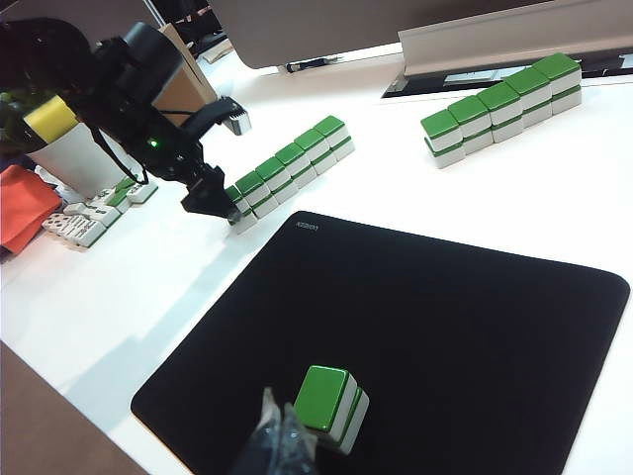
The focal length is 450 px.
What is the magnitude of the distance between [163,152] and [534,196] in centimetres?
38.4

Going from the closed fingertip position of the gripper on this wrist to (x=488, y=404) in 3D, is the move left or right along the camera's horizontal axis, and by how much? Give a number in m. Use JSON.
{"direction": "right", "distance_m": 0.122}

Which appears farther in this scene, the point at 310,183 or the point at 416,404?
the point at 310,183

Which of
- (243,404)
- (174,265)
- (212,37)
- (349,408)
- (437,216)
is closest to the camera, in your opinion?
(349,408)

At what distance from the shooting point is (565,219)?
39.1 cm

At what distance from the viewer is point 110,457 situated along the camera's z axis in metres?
1.30

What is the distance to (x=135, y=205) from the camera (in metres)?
0.80

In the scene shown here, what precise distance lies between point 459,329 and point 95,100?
0.40 meters

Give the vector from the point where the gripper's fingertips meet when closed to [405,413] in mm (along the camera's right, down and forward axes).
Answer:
(69, 91, 232)

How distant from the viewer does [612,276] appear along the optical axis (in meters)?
0.33

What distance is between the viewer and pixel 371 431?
12.92 inches

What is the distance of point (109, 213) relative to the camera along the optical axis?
2.537ft

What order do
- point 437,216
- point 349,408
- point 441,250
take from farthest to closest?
point 437,216 > point 441,250 > point 349,408

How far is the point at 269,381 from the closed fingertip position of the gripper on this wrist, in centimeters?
31.8

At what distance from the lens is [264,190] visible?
0.58m

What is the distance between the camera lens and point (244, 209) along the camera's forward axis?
1.902 feet

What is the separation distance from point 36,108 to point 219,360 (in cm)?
62.6

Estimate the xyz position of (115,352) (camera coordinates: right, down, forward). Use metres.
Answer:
(-0.241, 0.136, 0.526)

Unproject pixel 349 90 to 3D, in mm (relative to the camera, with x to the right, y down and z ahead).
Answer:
(46, -246, 760)

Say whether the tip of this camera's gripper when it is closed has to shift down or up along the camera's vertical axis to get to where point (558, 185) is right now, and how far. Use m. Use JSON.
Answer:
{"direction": "up", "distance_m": 0.084}

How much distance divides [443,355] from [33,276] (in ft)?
2.39

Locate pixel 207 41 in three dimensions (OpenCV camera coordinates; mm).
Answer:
(-350, -592, 1373)

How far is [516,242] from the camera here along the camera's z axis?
0.40 m

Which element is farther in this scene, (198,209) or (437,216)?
(198,209)

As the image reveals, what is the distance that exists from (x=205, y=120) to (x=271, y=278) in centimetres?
19.6

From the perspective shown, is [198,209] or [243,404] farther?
[198,209]

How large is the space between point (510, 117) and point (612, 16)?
202 mm
